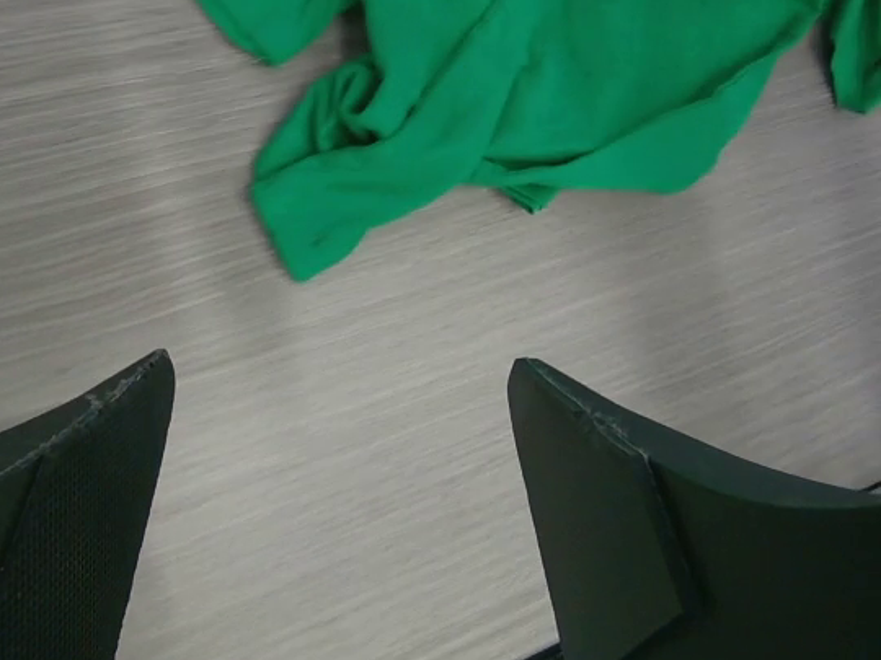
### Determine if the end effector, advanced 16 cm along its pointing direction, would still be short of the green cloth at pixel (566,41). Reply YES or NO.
YES.

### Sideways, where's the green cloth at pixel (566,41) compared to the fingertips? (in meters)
Around 0.124 m right.

